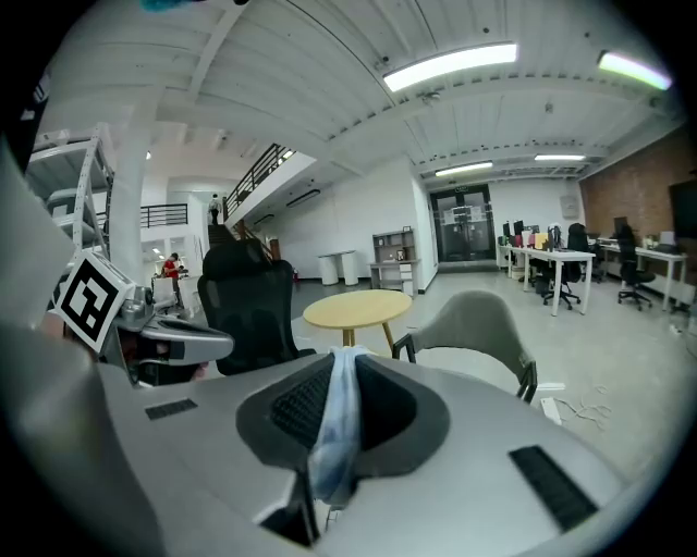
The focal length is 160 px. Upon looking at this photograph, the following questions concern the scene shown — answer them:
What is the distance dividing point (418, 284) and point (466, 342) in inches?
102.32

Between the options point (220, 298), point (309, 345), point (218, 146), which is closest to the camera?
point (220, 298)

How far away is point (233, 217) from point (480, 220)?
24.570 feet

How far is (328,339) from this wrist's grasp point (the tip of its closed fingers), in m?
1.912

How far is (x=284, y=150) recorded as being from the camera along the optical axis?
9.780ft

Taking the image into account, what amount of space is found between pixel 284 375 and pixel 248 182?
5.728m

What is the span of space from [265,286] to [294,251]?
425.1 centimetres

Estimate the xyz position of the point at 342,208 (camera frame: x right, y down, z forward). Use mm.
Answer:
(-178, -1570, 3670)

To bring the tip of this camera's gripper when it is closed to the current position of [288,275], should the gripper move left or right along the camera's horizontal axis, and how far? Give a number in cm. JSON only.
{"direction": "left", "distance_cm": 29.5}

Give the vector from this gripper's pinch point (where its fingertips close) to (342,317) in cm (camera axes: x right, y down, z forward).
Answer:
(-2.7, 13.3, 60.8)

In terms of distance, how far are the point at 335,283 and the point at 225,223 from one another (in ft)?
15.342

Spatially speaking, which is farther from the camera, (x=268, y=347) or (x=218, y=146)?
(x=218, y=146)

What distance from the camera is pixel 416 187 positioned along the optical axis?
3.036m

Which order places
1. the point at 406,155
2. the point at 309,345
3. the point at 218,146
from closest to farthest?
1. the point at 309,345
2. the point at 406,155
3. the point at 218,146

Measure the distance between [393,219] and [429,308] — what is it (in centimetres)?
182.7

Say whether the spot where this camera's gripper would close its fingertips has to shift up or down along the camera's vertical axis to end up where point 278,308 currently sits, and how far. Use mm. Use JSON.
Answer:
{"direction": "down", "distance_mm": 107}

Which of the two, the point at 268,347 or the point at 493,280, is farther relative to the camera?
the point at 493,280

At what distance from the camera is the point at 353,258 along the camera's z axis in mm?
3446

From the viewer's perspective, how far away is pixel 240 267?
702 mm

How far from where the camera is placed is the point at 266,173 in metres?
3.521

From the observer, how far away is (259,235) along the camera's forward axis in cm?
502.9

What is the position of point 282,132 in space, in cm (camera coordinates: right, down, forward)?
(-86.2, -183.4, 161.1)

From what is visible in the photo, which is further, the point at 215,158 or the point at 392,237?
the point at 215,158

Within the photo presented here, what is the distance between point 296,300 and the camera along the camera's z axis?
3.159 metres

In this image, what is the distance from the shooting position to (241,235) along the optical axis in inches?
176.29

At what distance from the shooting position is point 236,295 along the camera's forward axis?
0.709 meters

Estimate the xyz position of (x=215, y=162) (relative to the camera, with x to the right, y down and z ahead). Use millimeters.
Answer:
(-4343, -3637, 3749)
